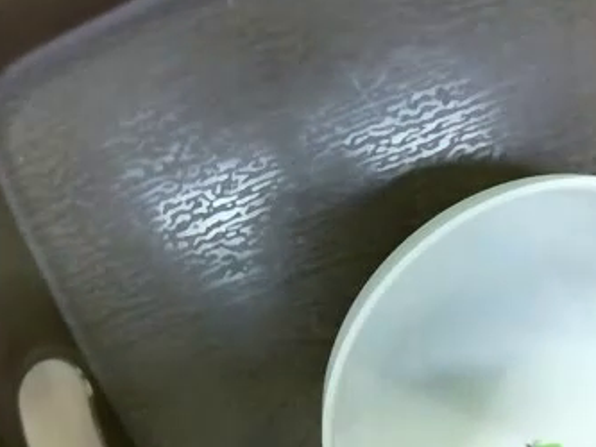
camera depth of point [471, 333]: 16.9 centimeters
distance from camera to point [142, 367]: 18.0 centimeters
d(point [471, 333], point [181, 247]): 8.2 centimeters
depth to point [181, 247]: 17.5 centimeters
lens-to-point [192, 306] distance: 17.9 centimeters
